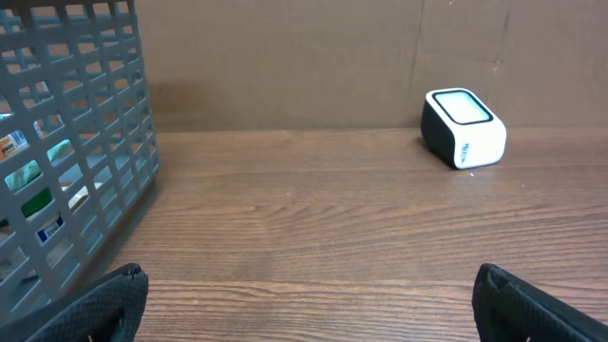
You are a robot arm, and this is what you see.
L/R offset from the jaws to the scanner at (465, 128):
233 millimetres right
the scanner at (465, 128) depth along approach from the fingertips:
359 millimetres
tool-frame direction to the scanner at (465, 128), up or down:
down
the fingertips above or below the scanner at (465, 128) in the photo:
below
